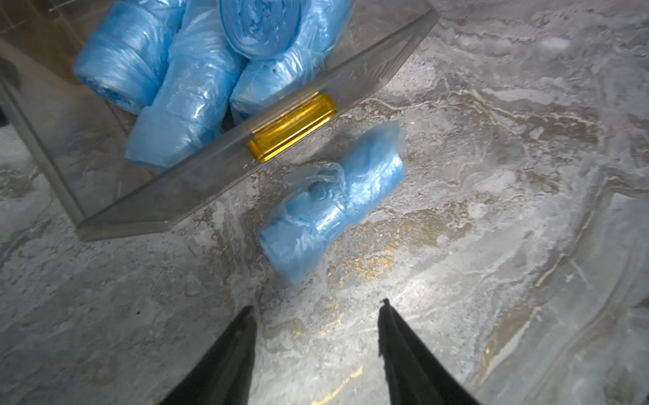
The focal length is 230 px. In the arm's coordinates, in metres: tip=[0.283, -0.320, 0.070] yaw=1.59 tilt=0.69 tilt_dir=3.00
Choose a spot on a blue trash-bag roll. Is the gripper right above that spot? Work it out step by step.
Blue trash-bag roll: at (120, 63)
Going straight down, the gripper lands at: (308, 291)
Error right in the picture ~ -0.101 m
Error up in the picture ~ 0.113 m
Picture right, in the arm's axes = (cos(yaw), sin(yaw)) = (cos(1.59), sin(1.59)) = (-0.019, 1.000)
Picture up, in the arm's axes = (-sin(yaw), cos(yaw)) = (-1.000, -0.019)
Move = error right * picture right + error up * picture up = -0.101 * (-0.019, 1.000) + 0.113 * (-1.000, -0.019) = (-0.111, -0.103) m
Goal = tip + move = (0.283, -0.320) + (-0.111, -0.103) = (0.172, -0.423) m
Distance to move = sqrt((-0.111)**2 + (-0.103)**2) = 0.151 m
Lined up (within 0.02 m)? 0.151 >= 0.02, so no
